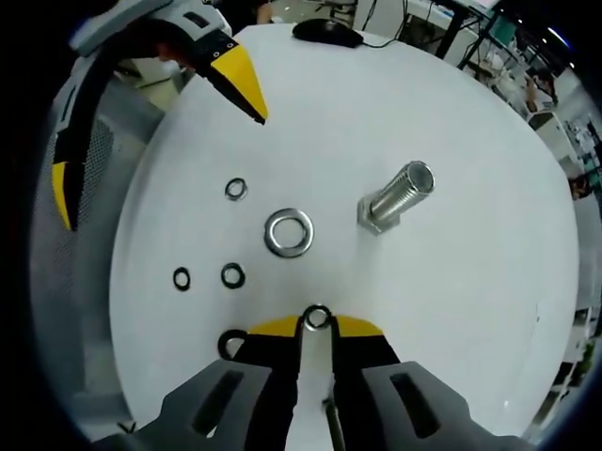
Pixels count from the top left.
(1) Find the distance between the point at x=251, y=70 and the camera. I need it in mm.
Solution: Around 77 millimetres.
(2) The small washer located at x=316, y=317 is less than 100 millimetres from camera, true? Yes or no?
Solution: No.
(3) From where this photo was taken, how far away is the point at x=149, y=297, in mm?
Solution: Around 127 millimetres.
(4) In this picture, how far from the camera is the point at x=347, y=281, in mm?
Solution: Around 137 millimetres.
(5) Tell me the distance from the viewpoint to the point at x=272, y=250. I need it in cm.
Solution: Around 13.9 centimetres.
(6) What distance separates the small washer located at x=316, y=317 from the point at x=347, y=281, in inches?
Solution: Around 1.3 inches.
